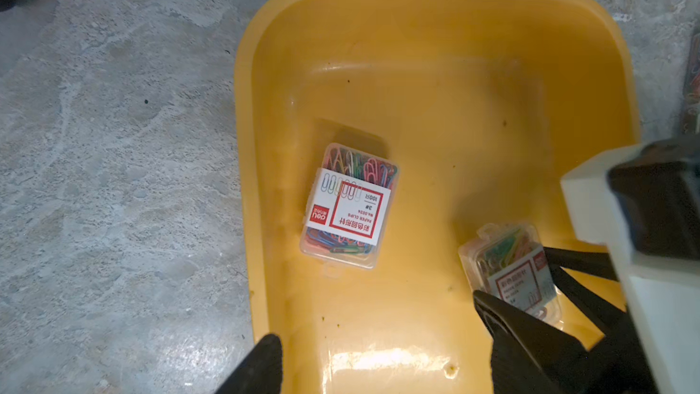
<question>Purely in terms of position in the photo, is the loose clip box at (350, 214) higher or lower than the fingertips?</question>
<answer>higher</answer>
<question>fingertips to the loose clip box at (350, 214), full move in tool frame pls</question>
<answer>left 23 mm, down 32 mm, forward 107 mm</answer>
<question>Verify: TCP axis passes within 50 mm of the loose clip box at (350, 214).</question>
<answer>yes</answer>
